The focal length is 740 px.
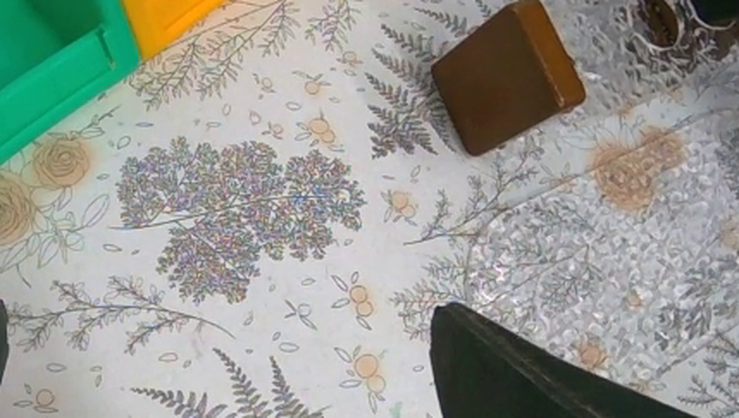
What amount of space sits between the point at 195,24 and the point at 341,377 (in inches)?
8.16

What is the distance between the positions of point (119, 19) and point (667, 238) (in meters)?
0.35

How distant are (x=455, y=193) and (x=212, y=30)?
16.6cm

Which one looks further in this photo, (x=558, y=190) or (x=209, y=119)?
(x=558, y=190)

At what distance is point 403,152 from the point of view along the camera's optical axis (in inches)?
17.07

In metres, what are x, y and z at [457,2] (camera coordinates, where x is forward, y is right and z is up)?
(0.491, 0.053, 0.132)

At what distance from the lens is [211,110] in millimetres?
393

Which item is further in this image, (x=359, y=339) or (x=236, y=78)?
(x=236, y=78)

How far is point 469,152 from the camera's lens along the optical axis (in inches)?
17.69

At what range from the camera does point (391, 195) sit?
420 millimetres

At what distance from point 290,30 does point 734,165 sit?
0.31 meters

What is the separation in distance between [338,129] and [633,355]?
209mm

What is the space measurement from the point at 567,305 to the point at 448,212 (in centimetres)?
8.5

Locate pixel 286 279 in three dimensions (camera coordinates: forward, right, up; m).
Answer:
(0.377, -0.043, -0.036)

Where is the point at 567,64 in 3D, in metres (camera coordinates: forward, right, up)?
(0.394, 0.096, 0.072)

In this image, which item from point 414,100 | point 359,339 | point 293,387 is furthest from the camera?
point 414,100

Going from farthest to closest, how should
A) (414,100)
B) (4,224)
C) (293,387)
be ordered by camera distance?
(414,100) > (293,387) > (4,224)

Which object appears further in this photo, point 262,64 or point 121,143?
point 262,64

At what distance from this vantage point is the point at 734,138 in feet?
1.78

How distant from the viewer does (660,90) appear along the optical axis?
53.4cm

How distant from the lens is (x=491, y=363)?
12.2cm

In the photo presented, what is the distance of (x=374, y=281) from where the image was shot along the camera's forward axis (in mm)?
397

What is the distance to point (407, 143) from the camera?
0.44 metres
